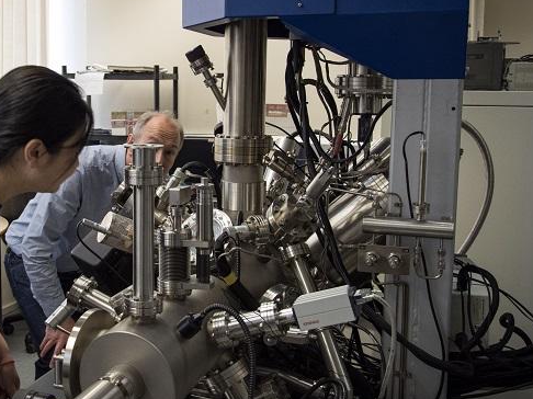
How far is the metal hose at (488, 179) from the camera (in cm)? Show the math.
Endpoints: (469, 121), (465, 256)
Real size ≈ 27.2 cm
Apparent size = √((469 - 465)² + (256 - 121)²) = 135 px
Focal length ≈ 690 px
Depth = focal length × real size / apparent size = 690 × 27.2 / 135 = 139.0 cm
